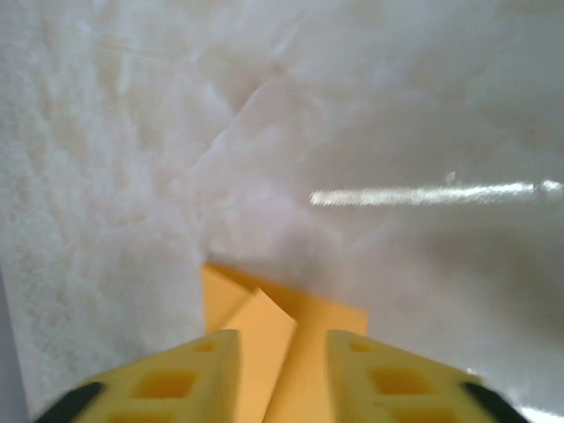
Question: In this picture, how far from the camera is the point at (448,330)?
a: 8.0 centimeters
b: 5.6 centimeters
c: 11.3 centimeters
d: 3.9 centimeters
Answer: c

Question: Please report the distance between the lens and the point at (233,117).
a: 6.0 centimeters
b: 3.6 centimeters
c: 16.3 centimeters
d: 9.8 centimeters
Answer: c

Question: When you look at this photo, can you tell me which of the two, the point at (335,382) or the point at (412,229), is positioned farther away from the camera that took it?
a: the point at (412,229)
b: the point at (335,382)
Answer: a

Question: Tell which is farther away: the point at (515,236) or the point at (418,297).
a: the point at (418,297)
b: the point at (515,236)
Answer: a

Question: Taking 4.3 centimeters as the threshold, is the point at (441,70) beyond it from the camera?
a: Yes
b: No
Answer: a

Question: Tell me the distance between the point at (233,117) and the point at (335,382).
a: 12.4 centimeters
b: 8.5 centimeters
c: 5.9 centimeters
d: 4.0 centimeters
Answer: a

